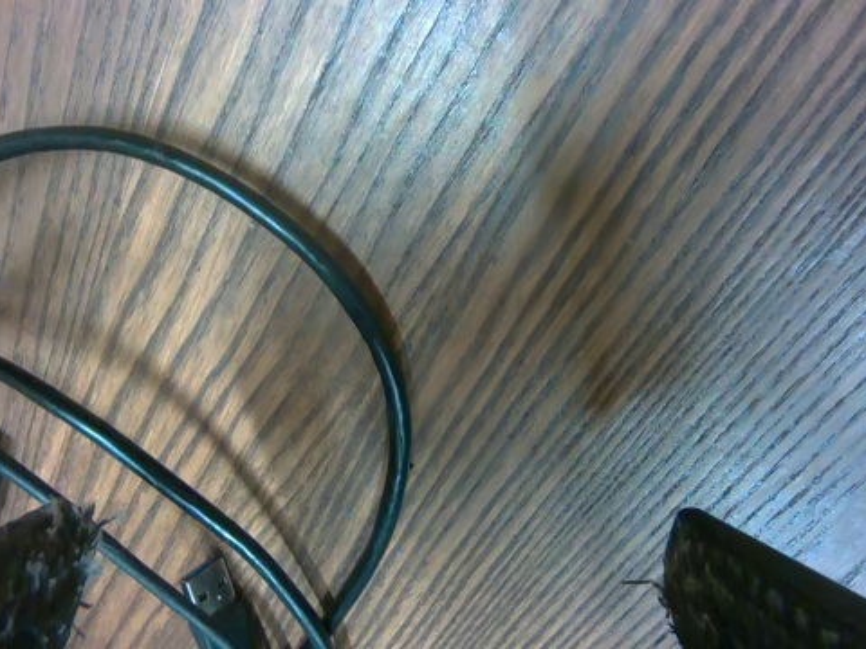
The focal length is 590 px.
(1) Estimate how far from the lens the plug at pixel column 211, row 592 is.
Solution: 164 mm.
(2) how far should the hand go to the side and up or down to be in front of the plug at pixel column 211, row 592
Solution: Left: 49 mm, then down: 66 mm.
